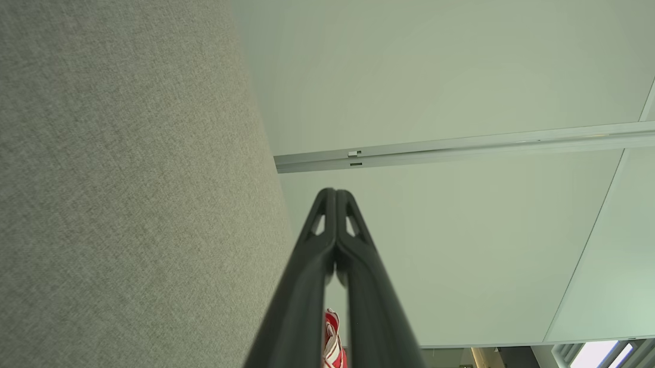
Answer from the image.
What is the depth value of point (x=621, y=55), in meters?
Estimated at 0.64 meters.
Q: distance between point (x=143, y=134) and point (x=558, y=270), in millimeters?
1292 millimeters or so.
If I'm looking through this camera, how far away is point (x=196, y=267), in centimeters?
The camera is 23 centimeters from point (x=196, y=267).
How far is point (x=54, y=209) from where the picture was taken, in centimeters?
It's roughly 13 centimeters from the lens.
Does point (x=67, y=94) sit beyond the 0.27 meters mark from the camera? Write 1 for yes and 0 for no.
0
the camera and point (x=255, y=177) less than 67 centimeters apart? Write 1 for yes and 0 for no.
1
